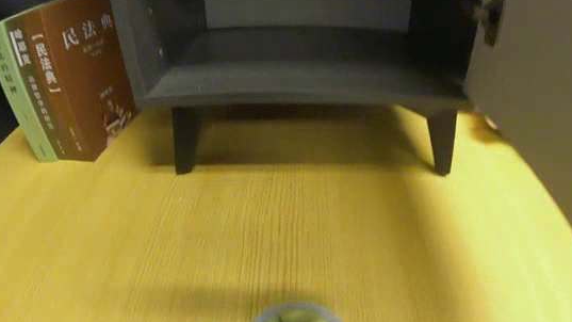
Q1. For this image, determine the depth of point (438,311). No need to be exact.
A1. around 26cm

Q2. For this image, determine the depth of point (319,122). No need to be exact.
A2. around 51cm

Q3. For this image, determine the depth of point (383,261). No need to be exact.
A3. around 31cm

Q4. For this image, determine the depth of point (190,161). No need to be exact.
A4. around 42cm

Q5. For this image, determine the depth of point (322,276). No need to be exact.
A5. around 30cm

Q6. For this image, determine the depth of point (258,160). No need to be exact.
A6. around 43cm

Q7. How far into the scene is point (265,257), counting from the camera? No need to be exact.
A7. around 31cm

